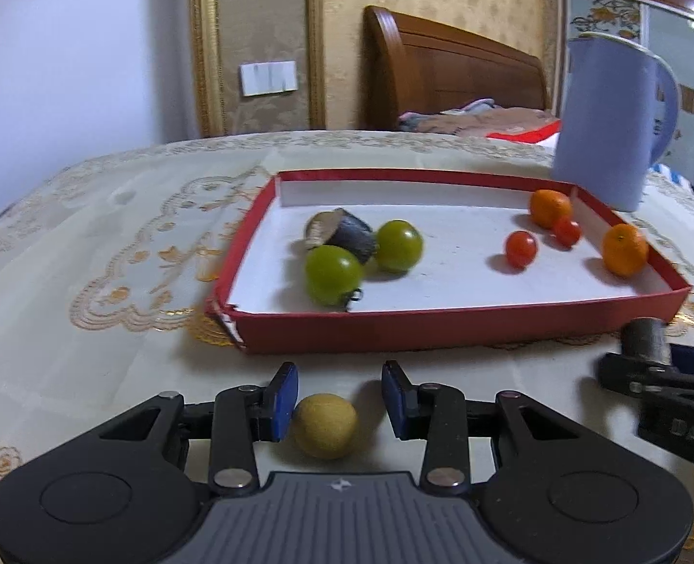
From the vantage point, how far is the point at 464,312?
0.536ft

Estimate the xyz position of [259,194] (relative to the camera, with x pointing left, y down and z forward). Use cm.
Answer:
(6.8, -6.8, 27.2)

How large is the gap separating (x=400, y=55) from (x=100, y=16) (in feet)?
3.143

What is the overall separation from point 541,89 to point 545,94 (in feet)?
0.227

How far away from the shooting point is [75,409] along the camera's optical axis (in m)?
0.141

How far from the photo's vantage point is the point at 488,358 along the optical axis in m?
0.179

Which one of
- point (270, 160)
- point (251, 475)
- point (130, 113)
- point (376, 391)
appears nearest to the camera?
point (251, 475)

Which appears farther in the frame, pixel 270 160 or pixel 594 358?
pixel 270 160

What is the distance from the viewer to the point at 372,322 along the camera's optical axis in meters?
0.164

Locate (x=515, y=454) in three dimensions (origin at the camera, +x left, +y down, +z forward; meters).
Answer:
(-0.036, 0.037, 0.065)

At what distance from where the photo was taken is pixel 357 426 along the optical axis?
12.9cm

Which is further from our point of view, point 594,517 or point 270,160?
point 270,160

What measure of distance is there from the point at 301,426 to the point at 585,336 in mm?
179

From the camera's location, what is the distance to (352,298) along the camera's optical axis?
21.0 centimetres

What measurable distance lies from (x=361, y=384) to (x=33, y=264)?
336 mm

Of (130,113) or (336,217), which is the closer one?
(336,217)

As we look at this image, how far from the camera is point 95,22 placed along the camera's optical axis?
0.533m

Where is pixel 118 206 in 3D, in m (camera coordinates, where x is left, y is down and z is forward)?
(0.268, -0.089, 0.359)

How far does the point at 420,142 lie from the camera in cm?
55.6

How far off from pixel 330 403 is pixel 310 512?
77mm

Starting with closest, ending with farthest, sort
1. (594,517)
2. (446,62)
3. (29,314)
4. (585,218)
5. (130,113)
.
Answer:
(594,517), (29,314), (585,218), (130,113), (446,62)

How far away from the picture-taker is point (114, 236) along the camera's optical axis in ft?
0.976

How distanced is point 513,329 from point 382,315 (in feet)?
0.242
